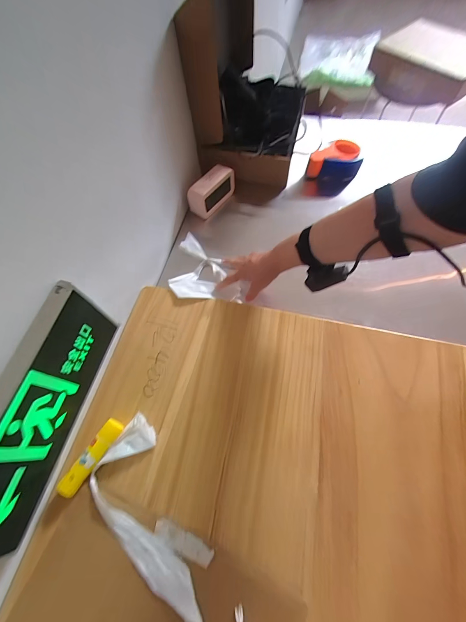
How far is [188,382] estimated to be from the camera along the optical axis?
50.6 cm

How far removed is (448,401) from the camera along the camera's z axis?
1.572ft

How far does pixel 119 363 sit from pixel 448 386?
0.604 m

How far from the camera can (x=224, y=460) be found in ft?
1.483

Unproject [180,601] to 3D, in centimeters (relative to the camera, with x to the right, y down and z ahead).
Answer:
(-7.0, 38.3, 36.0)

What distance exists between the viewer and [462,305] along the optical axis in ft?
1.900

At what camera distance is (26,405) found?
33.5 cm

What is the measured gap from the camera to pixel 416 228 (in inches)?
12.57

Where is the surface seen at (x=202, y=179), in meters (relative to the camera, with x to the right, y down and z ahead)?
(-0.079, -0.344, 0.713)

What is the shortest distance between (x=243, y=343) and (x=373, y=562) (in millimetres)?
378

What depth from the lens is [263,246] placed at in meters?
1.005

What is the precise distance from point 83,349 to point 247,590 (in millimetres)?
409

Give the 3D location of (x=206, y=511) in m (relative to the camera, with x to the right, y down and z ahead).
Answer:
(-0.041, 0.307, 0.417)

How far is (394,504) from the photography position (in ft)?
1.387

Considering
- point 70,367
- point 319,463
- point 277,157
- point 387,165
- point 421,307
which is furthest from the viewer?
point 387,165

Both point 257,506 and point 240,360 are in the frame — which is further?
point 240,360

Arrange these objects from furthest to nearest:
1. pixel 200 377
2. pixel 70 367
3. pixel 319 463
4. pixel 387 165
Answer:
pixel 387 165 → pixel 200 377 → pixel 319 463 → pixel 70 367

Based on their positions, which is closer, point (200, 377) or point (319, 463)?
point (319, 463)

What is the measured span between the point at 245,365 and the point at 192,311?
0.155 meters

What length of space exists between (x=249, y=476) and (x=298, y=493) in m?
0.080

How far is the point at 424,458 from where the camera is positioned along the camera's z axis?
0.450 meters

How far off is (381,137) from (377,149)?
0.041m

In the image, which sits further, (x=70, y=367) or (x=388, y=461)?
(x=388, y=461)
